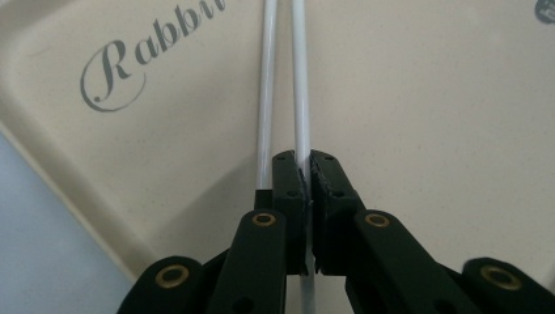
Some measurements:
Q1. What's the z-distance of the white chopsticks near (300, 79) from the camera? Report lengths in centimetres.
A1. It's roughly 10.8 centimetres from the lens.

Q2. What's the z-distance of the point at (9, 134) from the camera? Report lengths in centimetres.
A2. It's roughly 11.8 centimetres from the lens.

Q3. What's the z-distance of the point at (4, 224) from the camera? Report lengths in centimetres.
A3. It's roughly 11.9 centimetres from the lens.

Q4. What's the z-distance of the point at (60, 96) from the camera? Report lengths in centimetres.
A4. It's roughly 13.3 centimetres from the lens.

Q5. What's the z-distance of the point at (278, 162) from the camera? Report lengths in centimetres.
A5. It's roughly 9.5 centimetres from the lens.

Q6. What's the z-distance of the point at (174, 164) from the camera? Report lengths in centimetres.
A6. It's roughly 13.1 centimetres from the lens.

